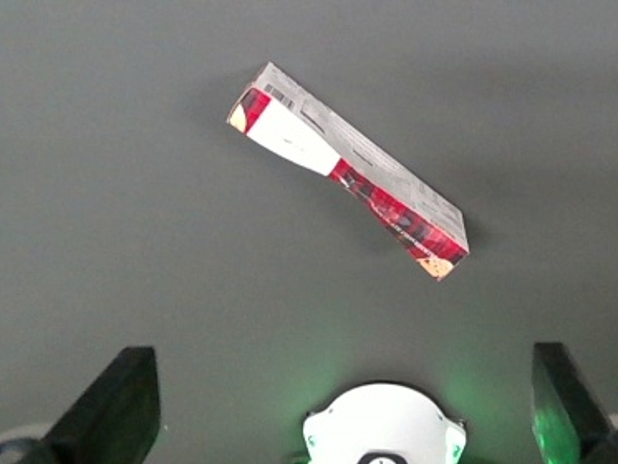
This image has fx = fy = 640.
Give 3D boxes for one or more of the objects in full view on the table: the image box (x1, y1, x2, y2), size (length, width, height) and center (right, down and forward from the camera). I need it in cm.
1. red and white box: [227, 63, 469, 280]; [23.3, 4.5, 8.8]; [4.4, -6.1, 57.3] cm

